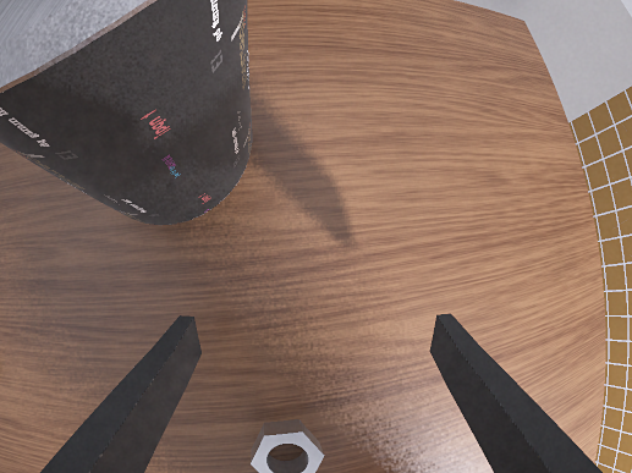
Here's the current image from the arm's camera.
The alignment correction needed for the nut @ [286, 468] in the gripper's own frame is 13 mm left and 64 mm down.
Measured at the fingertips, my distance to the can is 95 mm.
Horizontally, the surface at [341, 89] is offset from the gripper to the right.
